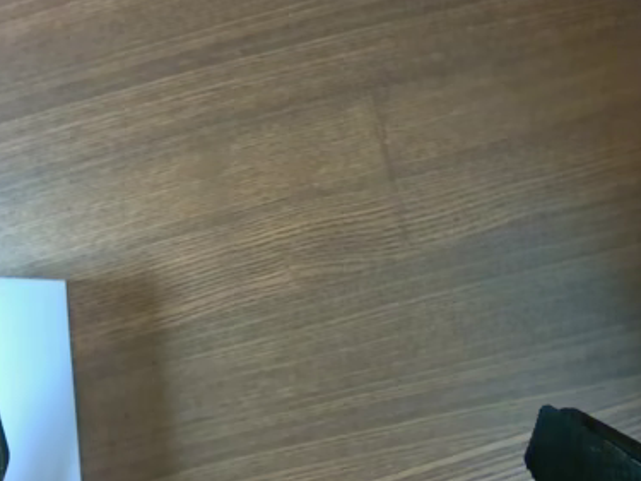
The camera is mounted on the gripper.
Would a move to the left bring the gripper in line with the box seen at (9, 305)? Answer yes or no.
Yes.
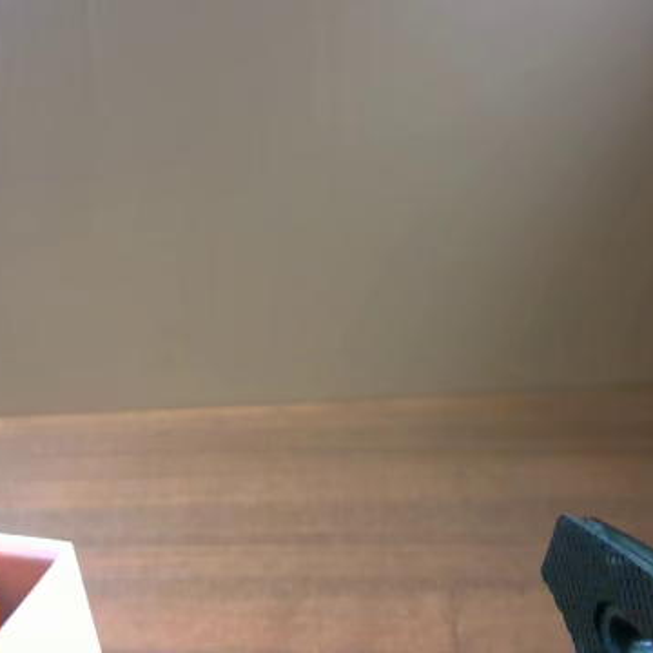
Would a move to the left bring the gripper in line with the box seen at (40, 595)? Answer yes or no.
Yes.
